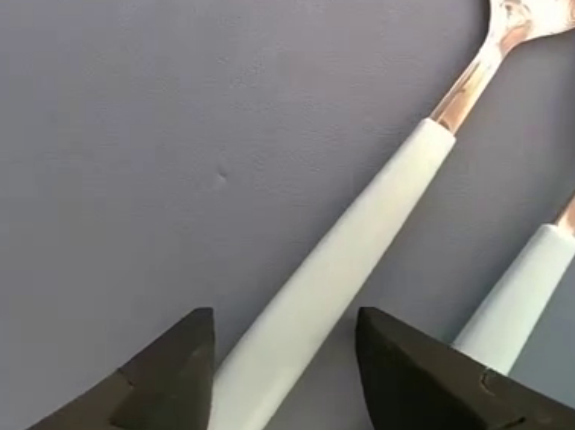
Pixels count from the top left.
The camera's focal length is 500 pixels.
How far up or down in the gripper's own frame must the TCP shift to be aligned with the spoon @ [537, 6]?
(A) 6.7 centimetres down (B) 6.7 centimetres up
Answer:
B
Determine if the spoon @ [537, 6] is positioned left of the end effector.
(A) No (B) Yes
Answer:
A
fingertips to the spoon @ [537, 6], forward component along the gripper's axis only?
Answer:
1.4 centimetres
